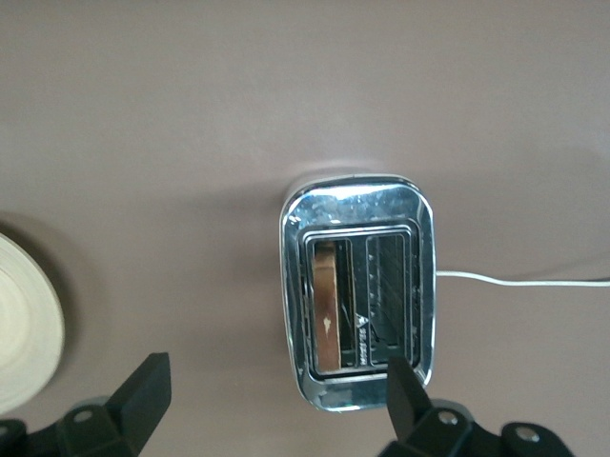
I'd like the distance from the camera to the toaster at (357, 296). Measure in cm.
37.4

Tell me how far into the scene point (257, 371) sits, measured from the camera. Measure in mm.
579

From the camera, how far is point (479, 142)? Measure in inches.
20.8

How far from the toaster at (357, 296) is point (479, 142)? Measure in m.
0.316

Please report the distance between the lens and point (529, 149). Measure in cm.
53.3

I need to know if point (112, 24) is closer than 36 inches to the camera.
yes

